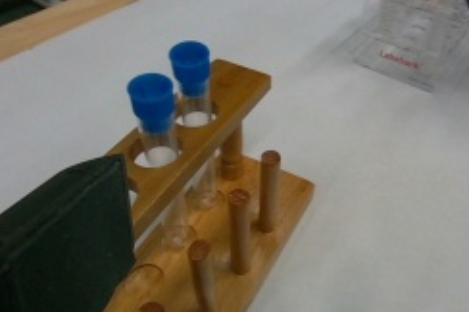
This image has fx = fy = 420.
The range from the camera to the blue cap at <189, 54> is 0.170 meters.
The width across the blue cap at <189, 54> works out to 0.015 meters.
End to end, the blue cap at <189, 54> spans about 0.022 meters.
